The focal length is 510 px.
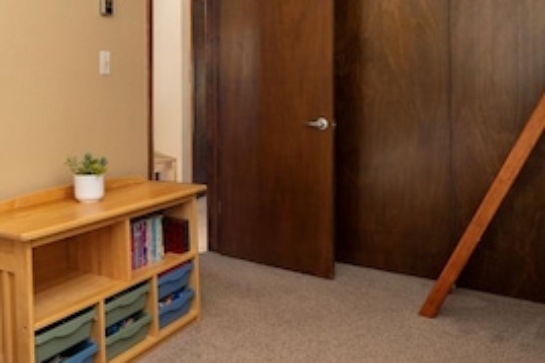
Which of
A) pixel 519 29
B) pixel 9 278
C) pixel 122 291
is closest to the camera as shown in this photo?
pixel 9 278

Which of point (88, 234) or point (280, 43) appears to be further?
point (280, 43)

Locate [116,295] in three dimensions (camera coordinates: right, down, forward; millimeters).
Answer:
(-636, 445, 2067)

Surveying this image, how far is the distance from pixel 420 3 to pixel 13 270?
2.59 metres

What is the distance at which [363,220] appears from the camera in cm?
343

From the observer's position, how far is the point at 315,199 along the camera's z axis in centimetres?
315

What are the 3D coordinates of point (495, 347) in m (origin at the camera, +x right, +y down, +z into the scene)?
(0.86, 0.64, 2.51)

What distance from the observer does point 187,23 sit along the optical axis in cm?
466

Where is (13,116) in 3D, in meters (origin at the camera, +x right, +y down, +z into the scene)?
(-1.04, -0.25, 1.87)

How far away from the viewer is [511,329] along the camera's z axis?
2.73 m

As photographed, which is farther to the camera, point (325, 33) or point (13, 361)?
point (325, 33)

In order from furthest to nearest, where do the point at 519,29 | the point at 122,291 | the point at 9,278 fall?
the point at 519,29 > the point at 122,291 > the point at 9,278

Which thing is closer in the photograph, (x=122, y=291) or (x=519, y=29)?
(x=122, y=291)

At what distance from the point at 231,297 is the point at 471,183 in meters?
1.44

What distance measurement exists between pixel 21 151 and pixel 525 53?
2538 millimetres

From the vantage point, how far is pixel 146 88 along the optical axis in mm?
2643

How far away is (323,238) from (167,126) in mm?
2328

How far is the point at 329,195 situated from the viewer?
3111 millimetres

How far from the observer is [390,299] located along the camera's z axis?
298 cm

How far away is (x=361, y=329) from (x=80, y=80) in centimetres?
169

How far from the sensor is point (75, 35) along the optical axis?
7.00 ft

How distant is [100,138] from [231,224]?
131 centimetres

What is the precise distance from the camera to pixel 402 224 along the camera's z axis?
10.9 ft
